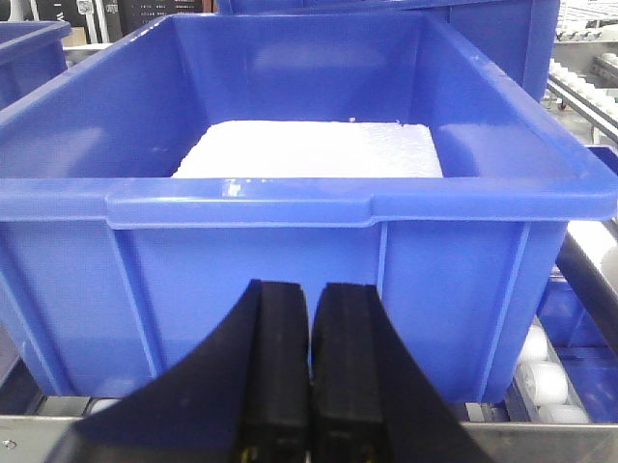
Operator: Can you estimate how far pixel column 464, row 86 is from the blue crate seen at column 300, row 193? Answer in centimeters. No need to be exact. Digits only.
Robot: 26
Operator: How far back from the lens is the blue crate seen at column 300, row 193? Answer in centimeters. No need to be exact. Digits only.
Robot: 21
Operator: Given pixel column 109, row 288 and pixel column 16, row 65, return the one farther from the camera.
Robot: pixel column 16, row 65
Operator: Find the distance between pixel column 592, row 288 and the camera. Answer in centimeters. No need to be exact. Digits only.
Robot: 41
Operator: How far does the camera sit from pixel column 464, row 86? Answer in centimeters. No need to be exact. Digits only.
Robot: 41
